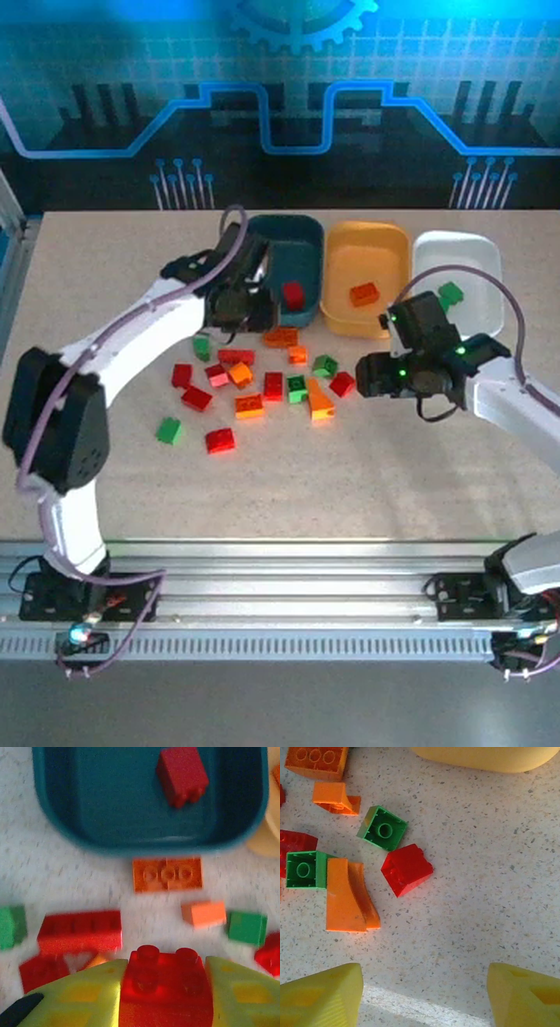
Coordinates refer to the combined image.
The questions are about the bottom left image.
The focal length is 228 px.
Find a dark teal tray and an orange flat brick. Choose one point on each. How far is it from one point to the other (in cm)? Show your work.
Dark teal tray: at (93, 834), depth ≈ 20.9 cm
Orange flat brick: at (167, 874), depth ≈ 20.4 cm
Difference in the image plane ≈ 7.8 cm
Depth difference = 20.9 − 20.4 = 0.5 cm
Distance = √(difference in the image plane² + depth difference²) = √(7.8² + 0.5²) = 7.8 cm
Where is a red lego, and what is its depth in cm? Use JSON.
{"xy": [166, 992], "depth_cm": 6.3}
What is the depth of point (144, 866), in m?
0.20
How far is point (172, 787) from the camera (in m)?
0.19
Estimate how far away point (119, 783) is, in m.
0.21
